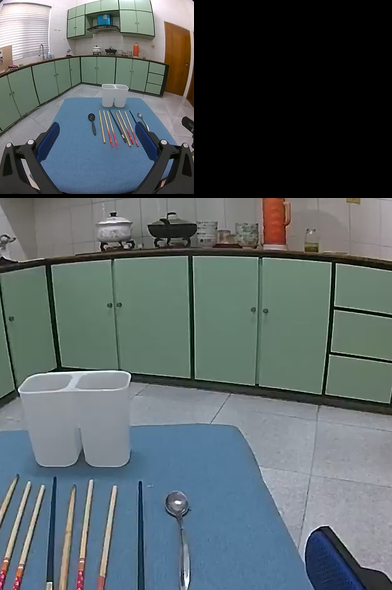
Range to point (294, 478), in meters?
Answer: 1.38 meters.
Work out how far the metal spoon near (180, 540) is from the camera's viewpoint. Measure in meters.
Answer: 0.40 meters.
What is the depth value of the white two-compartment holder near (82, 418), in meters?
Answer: 0.50 meters.
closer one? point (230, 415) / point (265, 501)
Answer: Point (265, 501).
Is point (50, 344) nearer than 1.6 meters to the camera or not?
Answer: No.
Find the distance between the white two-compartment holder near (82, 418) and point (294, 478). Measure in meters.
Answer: 1.06 meters.
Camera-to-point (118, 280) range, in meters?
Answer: 2.10 meters.
